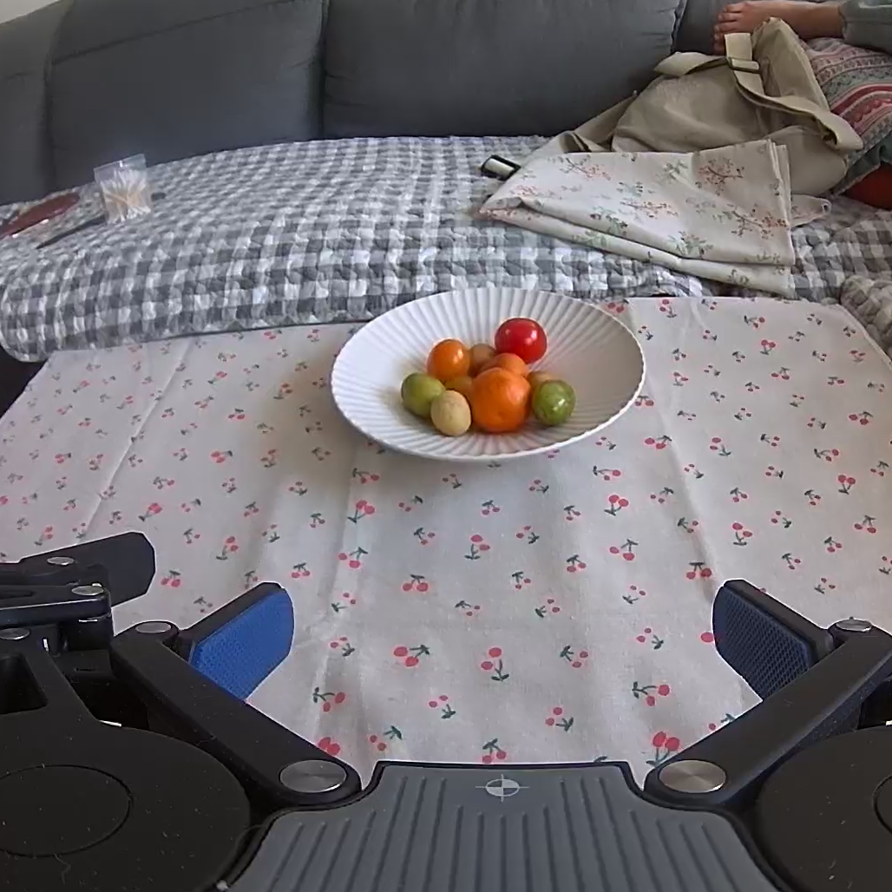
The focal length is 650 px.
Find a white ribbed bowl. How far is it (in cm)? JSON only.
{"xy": [374, 362], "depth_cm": 46.5}
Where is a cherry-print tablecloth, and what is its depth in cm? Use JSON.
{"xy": [721, 457], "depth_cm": 41.3}
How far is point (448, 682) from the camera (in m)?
0.294
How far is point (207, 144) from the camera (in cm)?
94.3
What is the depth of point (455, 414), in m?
0.404
